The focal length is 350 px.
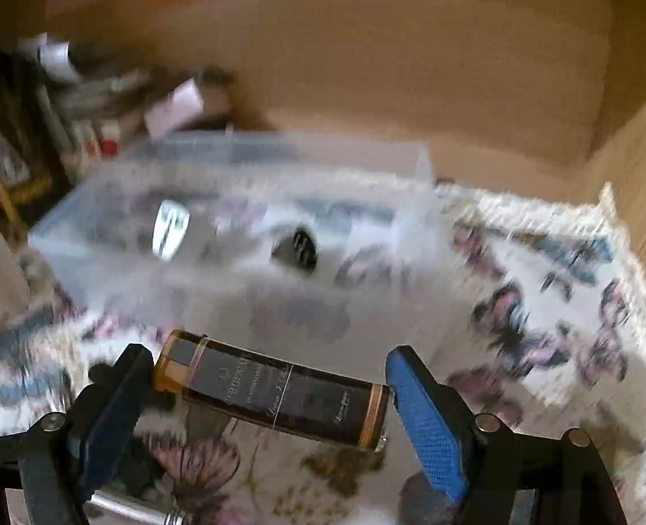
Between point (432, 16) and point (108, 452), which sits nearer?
point (108, 452)

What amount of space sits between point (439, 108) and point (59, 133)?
41.0cm

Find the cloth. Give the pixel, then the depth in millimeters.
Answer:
(534, 311), 232 millimeters

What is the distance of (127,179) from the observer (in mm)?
281

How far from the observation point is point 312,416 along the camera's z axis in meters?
0.10

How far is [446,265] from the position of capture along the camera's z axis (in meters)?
0.16

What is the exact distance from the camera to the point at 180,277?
16.8 cm

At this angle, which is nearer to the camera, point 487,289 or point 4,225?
point 487,289

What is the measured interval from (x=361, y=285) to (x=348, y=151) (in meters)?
0.11

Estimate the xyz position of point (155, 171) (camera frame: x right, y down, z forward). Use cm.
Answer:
(-16.5, -9.2, 31.6)

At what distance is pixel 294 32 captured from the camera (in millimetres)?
309

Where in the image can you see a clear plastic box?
[232,224]

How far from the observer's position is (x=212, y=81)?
0.33 m

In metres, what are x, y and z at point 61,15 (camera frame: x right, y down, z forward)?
(-0.338, -0.344, 0.289)

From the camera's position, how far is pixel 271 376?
110 mm

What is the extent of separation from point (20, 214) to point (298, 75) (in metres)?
0.35

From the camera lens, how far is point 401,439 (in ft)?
0.56

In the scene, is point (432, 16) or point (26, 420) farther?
point (432, 16)

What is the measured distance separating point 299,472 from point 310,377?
0.282 ft
